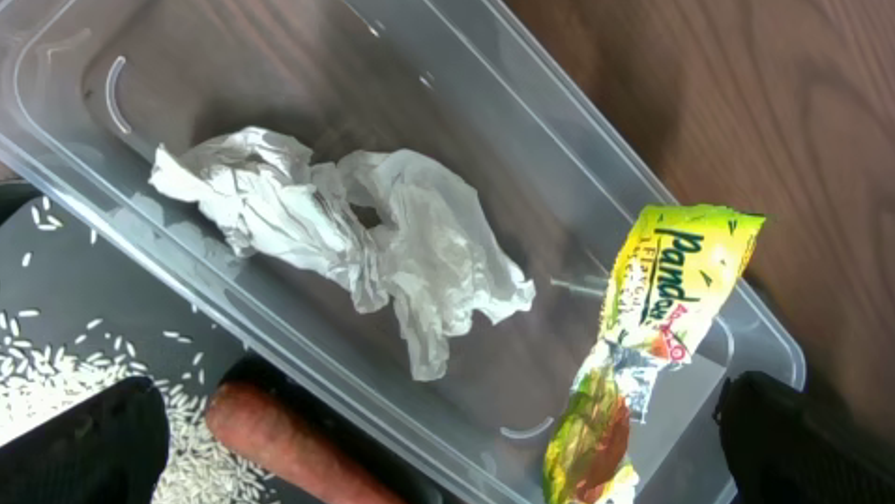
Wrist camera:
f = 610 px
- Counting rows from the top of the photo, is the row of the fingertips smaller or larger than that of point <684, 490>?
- smaller
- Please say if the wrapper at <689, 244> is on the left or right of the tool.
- right
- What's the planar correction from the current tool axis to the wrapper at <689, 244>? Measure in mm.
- right: 95 millimetres / down: 47 millimetres
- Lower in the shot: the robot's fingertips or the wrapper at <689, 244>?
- the robot's fingertips
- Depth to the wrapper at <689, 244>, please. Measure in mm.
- 229 millimetres
